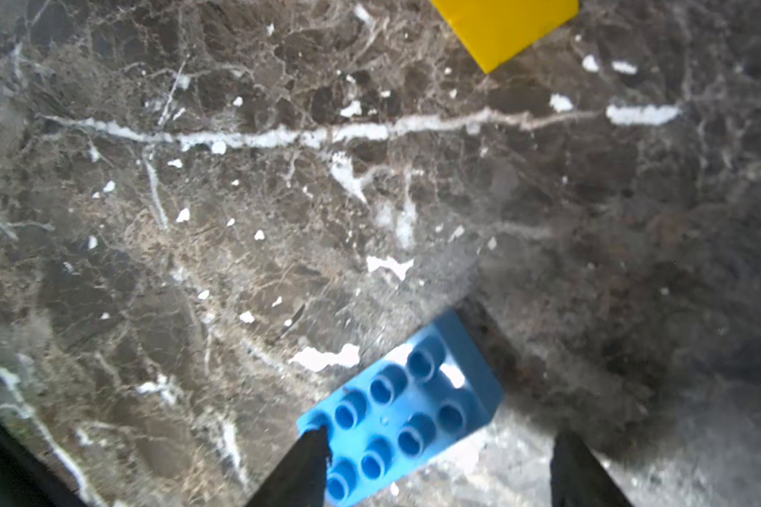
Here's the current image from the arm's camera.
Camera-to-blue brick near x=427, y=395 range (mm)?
approximately 118 mm
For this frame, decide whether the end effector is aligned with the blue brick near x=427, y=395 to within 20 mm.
yes
